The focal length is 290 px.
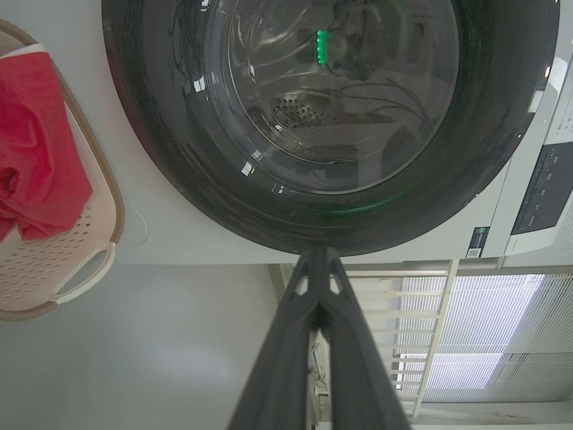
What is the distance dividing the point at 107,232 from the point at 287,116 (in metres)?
0.335

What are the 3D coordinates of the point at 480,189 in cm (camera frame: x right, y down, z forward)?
(25.7, -3.4, 35.7)

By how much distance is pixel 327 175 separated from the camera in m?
0.463

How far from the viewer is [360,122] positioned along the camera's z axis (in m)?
0.423

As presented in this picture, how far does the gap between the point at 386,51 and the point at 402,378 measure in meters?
2.518

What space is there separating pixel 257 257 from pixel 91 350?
389 mm

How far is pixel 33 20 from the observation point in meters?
0.413

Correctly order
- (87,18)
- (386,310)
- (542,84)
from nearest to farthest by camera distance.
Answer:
(542,84) < (87,18) < (386,310)

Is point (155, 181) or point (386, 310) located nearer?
point (155, 181)

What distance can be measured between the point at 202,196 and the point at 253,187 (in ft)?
0.251

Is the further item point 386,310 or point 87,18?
point 386,310

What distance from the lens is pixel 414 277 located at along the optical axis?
66.33 inches

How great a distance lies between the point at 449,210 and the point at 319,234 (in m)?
0.199

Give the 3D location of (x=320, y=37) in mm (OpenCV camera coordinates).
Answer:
(43, -223, 366)

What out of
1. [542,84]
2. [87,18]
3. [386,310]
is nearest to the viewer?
[542,84]

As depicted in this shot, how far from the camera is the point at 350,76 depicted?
389 millimetres

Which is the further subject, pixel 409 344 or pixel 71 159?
pixel 409 344

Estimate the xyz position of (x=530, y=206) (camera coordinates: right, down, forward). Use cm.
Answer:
(41.4, -1.5, 44.3)

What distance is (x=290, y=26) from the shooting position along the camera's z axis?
0.366 metres

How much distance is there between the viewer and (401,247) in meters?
0.506

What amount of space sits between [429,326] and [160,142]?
2.020m

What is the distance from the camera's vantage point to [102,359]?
1.980 ft

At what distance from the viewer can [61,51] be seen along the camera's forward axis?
42.1 cm
